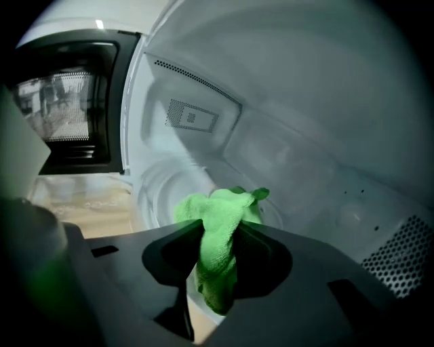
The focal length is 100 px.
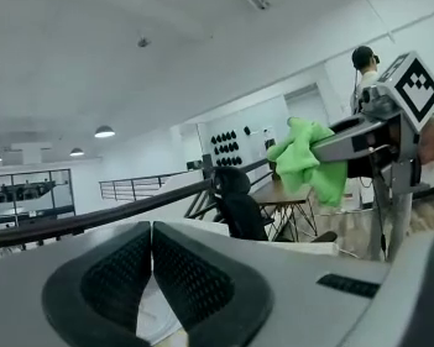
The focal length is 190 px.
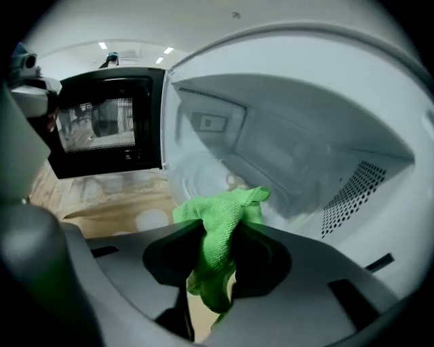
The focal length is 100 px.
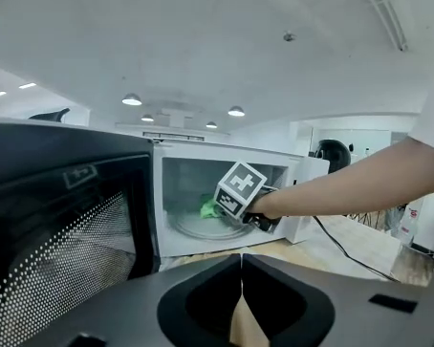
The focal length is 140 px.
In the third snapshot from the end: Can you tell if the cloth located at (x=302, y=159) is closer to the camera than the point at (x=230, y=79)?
yes

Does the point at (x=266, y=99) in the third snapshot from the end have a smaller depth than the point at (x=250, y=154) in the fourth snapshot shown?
no

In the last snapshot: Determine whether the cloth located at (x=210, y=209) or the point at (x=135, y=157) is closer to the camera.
point at (x=135, y=157)

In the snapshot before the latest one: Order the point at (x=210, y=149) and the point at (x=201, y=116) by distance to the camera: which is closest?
point at (x=201, y=116)

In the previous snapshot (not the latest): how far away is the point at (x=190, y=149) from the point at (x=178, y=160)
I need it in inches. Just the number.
1.9

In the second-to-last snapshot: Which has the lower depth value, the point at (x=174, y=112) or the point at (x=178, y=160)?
point at (x=174, y=112)

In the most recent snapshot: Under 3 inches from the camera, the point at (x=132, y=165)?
no

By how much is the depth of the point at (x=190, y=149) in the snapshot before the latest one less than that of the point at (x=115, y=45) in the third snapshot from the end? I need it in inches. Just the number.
86.3

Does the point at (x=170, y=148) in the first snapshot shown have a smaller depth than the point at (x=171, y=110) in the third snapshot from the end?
yes

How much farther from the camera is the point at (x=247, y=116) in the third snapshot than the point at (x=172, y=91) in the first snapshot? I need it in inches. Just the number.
7.6

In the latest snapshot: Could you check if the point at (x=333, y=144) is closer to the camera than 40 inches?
yes

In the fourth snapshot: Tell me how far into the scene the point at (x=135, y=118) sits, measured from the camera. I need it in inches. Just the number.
258.0

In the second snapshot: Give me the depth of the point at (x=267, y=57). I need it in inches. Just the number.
115.0

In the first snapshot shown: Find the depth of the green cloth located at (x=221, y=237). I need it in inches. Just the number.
3.0

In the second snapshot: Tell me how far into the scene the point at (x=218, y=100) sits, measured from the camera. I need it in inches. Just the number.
138.9

